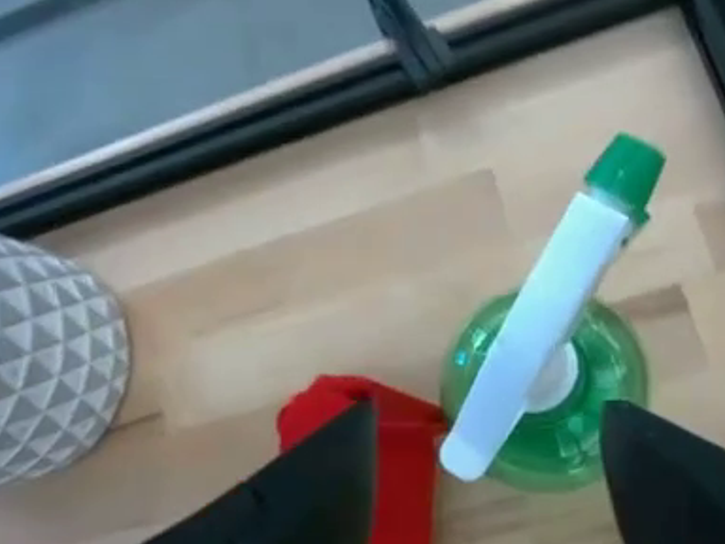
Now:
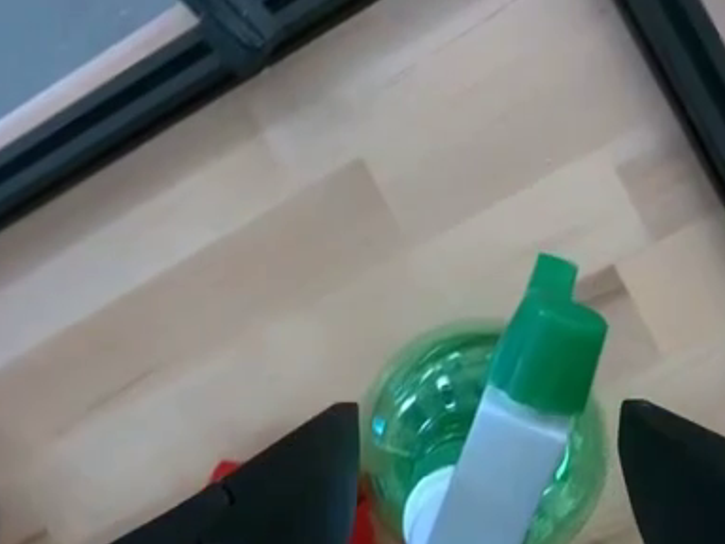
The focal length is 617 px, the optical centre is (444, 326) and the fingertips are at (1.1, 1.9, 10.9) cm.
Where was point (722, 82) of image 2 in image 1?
out of view
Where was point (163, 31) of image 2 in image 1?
[370, 53]
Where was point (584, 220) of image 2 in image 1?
[663, 244]
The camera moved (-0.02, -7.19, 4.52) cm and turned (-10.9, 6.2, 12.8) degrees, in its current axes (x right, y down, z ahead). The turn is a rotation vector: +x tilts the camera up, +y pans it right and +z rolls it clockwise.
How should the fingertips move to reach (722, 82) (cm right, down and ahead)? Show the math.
Same point in image 1: out of view, so can't triangulate
Depth: about 22.2 cm
Right of the camera: about 10.1 cm
Down from the camera: about -8.9 cm
From the fingertips = (right, down, depth) - fingertips = (10.1, -8.9, 22.2) - (1.1, 1.9, 10.9) = (9.0, -10.8, 11.3) cm
Between the fingers? no
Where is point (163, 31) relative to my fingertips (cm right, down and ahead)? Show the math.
Same point in image 1: (370, 53)
Lens distortion: small
Without the rotation = (370, 53) rotated by (10.9, -6.2, -12.8) degrees = (207, -75)
Parallax in y = -75 - 31 = -106 px
Pixels from centre = -75 - 326 = -401 px
Depth = (focal length * move down - pixels from centre * move ahead) / parallax = (617 * (-7.19) - (-401) * 4.52) / (-106) = (-4436.23 - (-1812.52)) / (-106) = -2623.71 / (-106) = 24.8 cm
Right of the camera: about -11.5 cm
Down from the camera: about -12.0 cm
From the fingertips = (right, down, depth) - fingertips = (-11.5, -12.0, 24.8) - (1.1, 1.9, 10.9) = (-12.6, -13.9, 13.9) cm
Between the fingers? no
